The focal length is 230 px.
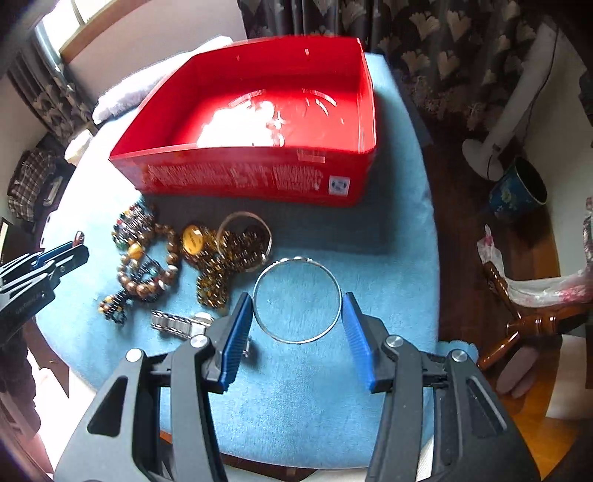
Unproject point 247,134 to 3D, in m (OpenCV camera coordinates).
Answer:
(-0.056, -0.122, 0.230)

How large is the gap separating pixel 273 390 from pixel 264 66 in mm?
386

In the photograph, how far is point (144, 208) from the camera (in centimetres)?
20.5

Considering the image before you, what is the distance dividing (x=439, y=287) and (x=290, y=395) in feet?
0.473

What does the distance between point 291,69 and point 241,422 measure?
0.410 metres

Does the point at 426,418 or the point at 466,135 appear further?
the point at 466,135

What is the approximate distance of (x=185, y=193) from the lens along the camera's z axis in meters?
0.201

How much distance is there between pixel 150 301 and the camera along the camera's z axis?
0.551 feet

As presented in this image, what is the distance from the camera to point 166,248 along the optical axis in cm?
18.8

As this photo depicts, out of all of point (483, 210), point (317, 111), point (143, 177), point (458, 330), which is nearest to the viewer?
point (143, 177)

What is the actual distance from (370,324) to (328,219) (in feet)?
0.362

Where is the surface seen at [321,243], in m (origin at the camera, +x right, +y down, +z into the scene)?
(0.019, 0.000, 0.178)

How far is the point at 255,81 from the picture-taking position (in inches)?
10.78

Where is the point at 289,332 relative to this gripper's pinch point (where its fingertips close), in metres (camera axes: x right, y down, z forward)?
(-0.007, 0.028, 0.026)

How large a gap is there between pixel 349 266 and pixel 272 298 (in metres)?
0.062

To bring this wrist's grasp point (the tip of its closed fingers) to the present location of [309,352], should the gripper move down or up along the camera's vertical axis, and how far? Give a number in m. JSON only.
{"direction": "down", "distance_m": 0.041}

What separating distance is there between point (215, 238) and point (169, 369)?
13.0 centimetres

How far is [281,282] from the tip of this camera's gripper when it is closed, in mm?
43

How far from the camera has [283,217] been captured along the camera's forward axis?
0.188m

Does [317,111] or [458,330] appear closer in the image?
[317,111]

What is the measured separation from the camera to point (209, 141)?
23.1 cm

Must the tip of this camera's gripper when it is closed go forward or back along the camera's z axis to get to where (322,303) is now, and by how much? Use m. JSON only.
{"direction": "forward", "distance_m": 0.032}

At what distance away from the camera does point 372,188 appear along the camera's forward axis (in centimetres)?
19.2

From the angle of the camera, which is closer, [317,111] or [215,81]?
[317,111]

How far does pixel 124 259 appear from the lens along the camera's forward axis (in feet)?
0.573

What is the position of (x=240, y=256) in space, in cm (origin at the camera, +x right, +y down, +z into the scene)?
(-4.3, 1.0, 16.8)

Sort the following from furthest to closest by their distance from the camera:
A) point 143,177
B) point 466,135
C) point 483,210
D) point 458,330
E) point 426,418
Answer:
point 466,135 > point 483,210 > point 458,330 > point 143,177 > point 426,418
